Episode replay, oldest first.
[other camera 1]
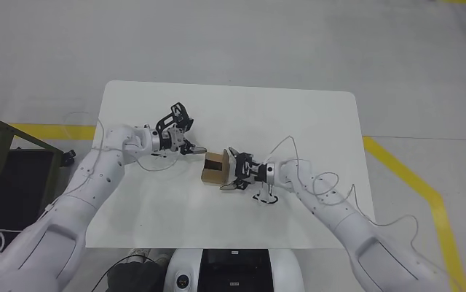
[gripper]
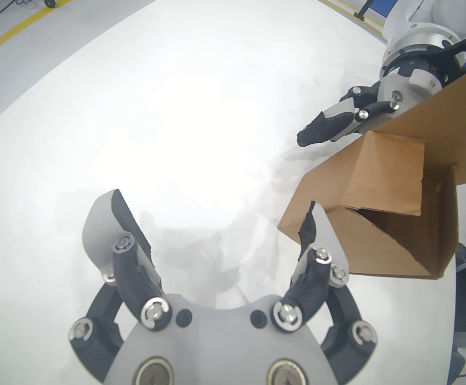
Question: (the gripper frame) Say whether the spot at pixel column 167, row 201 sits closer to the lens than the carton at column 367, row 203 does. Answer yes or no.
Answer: no

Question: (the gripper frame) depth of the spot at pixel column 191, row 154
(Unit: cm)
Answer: 18

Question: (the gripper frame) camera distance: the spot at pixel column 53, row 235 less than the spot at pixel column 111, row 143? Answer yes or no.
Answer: yes

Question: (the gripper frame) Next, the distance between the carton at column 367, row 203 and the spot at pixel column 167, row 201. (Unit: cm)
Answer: 15

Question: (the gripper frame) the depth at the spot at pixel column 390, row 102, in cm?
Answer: 13

